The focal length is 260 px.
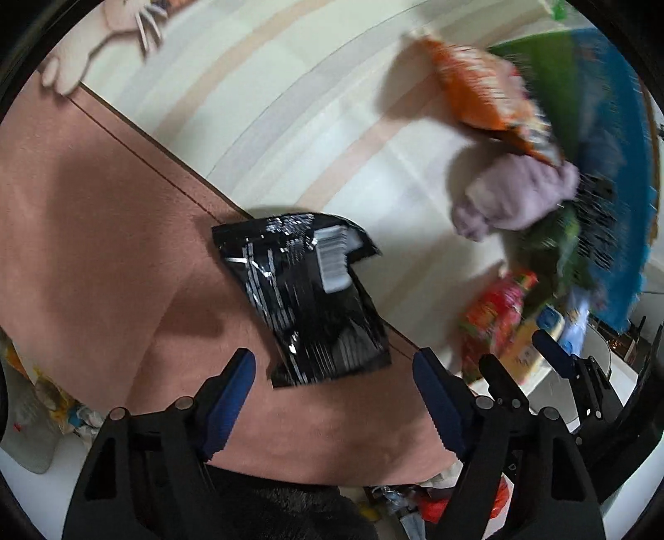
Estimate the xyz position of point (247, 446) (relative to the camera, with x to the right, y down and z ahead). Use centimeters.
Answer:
(-8.5, 16.0, 20.1)

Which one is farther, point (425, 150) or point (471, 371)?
point (471, 371)

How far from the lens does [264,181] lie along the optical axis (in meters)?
0.116

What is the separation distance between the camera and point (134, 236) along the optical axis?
4.34 inches

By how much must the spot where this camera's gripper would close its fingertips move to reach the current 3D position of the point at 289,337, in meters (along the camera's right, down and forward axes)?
(-0.023, -0.007, -0.004)

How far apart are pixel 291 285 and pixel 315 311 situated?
0.058 ft

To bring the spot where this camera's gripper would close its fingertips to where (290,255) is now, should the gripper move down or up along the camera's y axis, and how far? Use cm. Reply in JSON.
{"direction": "up", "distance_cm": 4.7}

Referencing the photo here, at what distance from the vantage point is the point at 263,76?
3.62 inches

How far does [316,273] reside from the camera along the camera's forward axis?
11.9 centimetres

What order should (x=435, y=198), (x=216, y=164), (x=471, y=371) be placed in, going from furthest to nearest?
(x=471, y=371) > (x=435, y=198) > (x=216, y=164)

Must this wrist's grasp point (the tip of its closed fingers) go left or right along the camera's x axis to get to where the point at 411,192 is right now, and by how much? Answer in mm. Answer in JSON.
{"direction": "right", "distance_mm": 45}

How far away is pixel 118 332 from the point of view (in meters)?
0.128

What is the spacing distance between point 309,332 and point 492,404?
91 mm

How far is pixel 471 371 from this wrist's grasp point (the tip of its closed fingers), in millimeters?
128

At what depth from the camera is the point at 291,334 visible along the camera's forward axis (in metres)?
0.126

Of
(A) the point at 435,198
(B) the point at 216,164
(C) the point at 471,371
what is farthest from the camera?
(C) the point at 471,371

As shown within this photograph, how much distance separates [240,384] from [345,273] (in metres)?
0.070

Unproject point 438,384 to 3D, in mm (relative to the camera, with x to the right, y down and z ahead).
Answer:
(36, 35, 77)

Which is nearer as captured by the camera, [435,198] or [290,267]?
[290,267]

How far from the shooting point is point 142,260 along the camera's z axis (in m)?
0.118

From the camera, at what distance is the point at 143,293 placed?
0.125 m

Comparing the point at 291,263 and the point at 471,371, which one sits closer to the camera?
the point at 291,263

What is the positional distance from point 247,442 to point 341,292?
186 mm

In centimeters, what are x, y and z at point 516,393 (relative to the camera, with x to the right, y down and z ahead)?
(10.4, 6.3, 10.8)

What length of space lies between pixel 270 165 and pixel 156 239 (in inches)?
2.97

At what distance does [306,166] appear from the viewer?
0.386 ft
